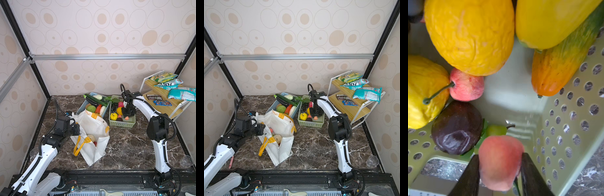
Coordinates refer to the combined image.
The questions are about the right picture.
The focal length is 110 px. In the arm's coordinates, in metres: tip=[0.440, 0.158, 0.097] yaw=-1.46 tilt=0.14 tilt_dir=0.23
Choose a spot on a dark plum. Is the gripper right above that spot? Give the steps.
Dark plum: pixel (457, 127)
Where the gripper would land: (499, 159)
Offset right in the image ~ -0.045 m
Offset up in the image ~ 0.014 m
Image right, in the arm's axes = (cos(yaw), sin(yaw)) = (cos(-1.46), sin(-1.46)) = (0.111, -0.994)
Image up, in the arm's axes = (-sin(yaw), cos(yaw)) = (0.994, 0.111)
Move = offset right * image right + offset up * image up = -0.045 * (0.111, -0.994) + 0.014 * (0.994, 0.111) = (0.009, 0.046) m
Goal = tip + move = (0.440, 0.158) + (0.009, 0.046) = (0.449, 0.204) m
Distance to move = sqrt(0.009**2 + 0.046**2) = 0.047 m
Lined up (within 0.02 m)? 0.047 >= 0.02, so no
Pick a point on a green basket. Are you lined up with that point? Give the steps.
Green basket: pixel (598, 101)
Where the gripper would land: (499, 159)
Offset right in the image ~ 0.073 m
Offset up in the image ~ 0.049 m
Image right, in the arm's axes = (cos(yaw), sin(yaw)) = (cos(-1.46), sin(-1.46)) = (0.111, -0.994)
Image up, in the arm's axes = (-sin(yaw), cos(yaw)) = (0.994, 0.111)
Move = offset right * image right + offset up * image up = 0.073 * (0.111, -0.994) + 0.049 * (0.994, 0.111) = (0.057, -0.067) m
Goal = tip + move = (0.440, 0.158) + (0.057, -0.067) = (0.497, 0.091) m
Distance to move = sqrt(0.057**2 + (-0.067)**2) = 0.088 m
Lined up (within 0.02 m)? 0.088 >= 0.02, so no
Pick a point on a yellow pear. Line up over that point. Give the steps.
Yellow pear: pixel (409, 98)
Where the gripper would land: (499, 159)
Offset right in the image ~ -0.076 m
Offset up in the image ~ 0.048 m
Image right, in the arm's axes = (cos(yaw), sin(yaw)) = (cos(-1.46), sin(-1.46)) = (0.111, -0.994)
Image up, in the arm's axes = (-sin(yaw), cos(yaw)) = (0.994, 0.111)
Move = offset right * image right + offset up * image up = -0.076 * (0.111, -0.994) + 0.048 * (0.994, 0.111) = (0.039, 0.081) m
Goal = tip + move = (0.440, 0.158) + (0.039, 0.081) = (0.479, 0.239) m
Distance to move = sqrt(0.039**2 + 0.081**2) = 0.090 m
Lined up before moving (within 0.02 m)? 0.090 >= 0.02, so no
